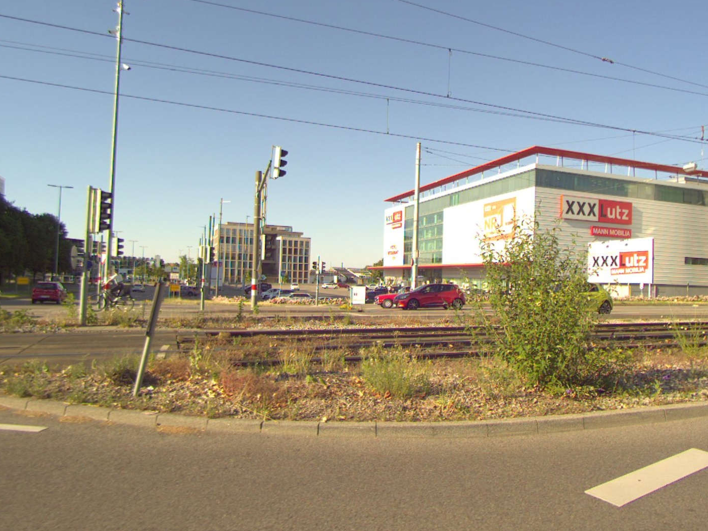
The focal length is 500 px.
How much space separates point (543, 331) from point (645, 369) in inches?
92.4

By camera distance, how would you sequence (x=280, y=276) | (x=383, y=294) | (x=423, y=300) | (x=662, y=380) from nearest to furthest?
(x=662, y=380), (x=423, y=300), (x=383, y=294), (x=280, y=276)

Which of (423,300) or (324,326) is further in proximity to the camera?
(423,300)

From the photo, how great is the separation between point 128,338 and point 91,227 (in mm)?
3996

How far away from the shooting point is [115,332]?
11494 millimetres

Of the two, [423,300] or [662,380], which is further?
[423,300]

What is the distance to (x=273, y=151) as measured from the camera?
61.5 ft

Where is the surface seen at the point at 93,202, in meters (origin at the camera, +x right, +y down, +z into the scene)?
(-6.79, -1.58, 13.13)

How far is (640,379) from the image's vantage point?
253 inches

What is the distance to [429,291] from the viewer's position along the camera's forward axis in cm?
2738

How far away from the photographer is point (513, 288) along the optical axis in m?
5.74

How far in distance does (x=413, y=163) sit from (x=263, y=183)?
18.0m

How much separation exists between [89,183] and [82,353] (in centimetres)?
617

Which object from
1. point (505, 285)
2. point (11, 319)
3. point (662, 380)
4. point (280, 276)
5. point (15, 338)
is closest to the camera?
point (505, 285)

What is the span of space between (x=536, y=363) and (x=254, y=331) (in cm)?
896

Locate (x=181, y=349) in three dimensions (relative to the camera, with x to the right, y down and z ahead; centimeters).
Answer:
(-322, 151, 940)

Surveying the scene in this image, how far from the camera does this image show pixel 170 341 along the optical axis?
33.2 ft

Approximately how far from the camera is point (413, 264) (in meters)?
38.1

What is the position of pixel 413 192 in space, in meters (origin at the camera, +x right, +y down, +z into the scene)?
(4.60, -5.42, 38.18)

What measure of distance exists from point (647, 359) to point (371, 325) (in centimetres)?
824

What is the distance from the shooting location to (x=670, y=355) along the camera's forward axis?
29.3 ft

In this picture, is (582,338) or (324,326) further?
(324,326)

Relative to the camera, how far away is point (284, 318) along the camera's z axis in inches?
600
